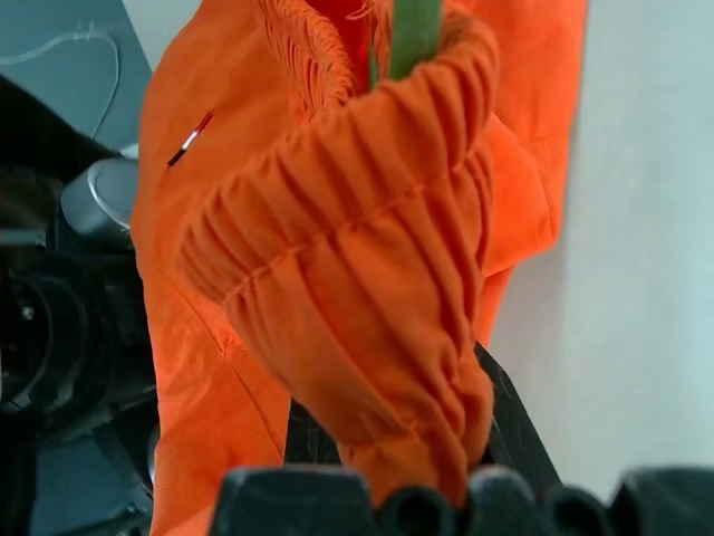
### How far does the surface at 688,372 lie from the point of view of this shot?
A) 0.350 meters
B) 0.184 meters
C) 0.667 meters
B

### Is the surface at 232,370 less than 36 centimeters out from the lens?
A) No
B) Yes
B

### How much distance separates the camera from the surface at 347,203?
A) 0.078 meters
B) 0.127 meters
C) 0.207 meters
A

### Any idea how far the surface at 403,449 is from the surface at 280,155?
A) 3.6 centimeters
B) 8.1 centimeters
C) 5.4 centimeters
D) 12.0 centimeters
C

